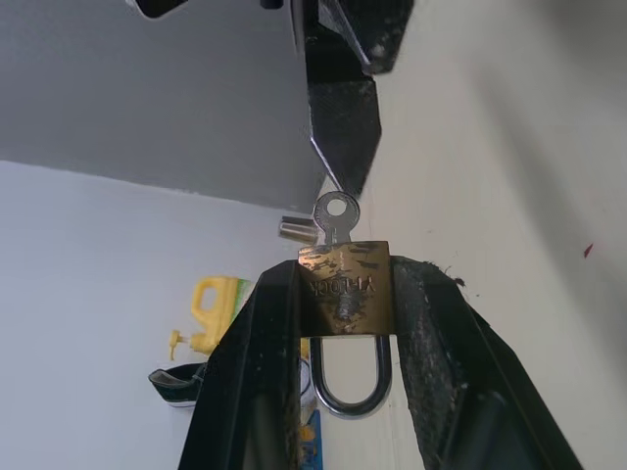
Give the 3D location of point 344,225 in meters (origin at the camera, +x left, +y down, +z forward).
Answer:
(-0.009, -0.003, 0.108)

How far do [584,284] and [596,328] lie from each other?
19 mm

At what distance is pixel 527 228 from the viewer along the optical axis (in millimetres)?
206

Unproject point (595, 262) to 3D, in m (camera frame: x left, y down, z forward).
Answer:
(-0.119, 0.011, 0.161)

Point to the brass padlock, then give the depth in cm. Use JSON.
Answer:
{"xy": [345, 295], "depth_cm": 9.2}

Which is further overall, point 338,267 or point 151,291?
point 151,291

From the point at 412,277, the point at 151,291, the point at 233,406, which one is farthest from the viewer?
the point at 151,291

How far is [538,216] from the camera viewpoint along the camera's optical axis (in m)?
0.200

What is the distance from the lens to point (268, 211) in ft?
2.973

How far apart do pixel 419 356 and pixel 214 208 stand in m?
0.841

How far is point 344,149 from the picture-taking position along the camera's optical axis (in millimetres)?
118

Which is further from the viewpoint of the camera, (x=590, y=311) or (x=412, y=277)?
(x=590, y=311)

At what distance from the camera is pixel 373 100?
4.66 inches

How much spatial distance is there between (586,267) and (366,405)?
0.419 ft

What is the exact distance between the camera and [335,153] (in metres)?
0.119

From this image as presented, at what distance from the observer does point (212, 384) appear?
0.063m

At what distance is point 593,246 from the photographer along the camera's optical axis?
164 mm

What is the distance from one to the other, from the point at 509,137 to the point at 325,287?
0.194m
